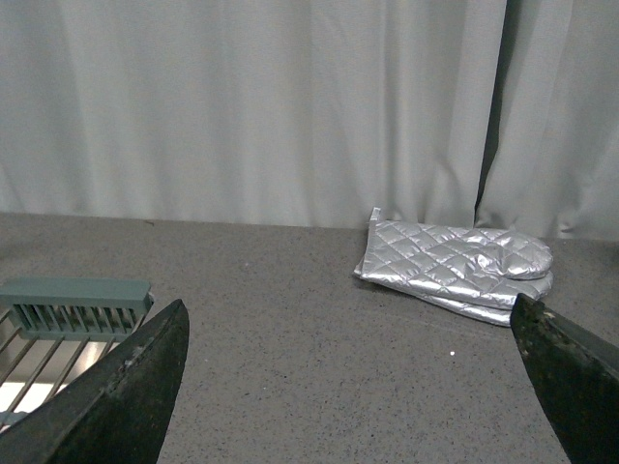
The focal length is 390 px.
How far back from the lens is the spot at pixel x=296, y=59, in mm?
520 mm.
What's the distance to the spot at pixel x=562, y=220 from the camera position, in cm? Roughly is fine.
65 cm.
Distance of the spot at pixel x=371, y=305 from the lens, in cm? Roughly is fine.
50 cm.
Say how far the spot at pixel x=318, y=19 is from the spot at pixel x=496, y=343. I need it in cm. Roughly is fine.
46 cm.
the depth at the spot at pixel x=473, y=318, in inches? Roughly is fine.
19 in.
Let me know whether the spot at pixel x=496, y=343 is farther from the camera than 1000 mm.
No.
